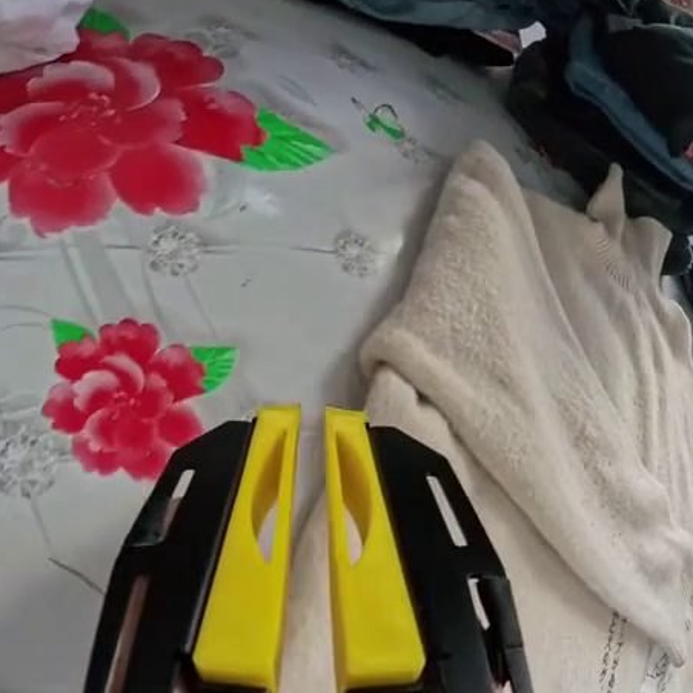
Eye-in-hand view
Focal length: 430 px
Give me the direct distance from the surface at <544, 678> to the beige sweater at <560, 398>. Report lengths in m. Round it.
About 0.20 m.
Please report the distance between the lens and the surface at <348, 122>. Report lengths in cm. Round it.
About 33 cm.
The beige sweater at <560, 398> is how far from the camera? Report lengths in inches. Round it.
About 12 in.
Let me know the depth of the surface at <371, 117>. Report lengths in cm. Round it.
About 35 cm.
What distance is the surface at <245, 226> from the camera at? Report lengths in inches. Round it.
About 10 in.
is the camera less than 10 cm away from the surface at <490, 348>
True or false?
False.
